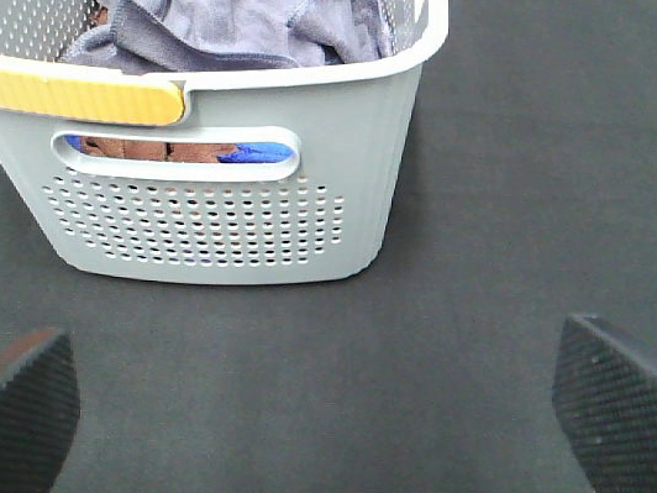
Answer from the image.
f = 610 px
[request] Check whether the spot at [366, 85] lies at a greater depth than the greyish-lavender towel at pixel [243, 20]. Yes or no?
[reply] No
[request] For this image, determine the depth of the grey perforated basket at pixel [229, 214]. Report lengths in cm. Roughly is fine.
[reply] 34
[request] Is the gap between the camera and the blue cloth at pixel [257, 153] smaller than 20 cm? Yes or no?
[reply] No
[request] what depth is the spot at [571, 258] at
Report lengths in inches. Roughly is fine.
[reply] 17
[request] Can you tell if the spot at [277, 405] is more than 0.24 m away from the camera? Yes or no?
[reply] Yes
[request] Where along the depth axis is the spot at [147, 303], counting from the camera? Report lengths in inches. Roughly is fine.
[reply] 16
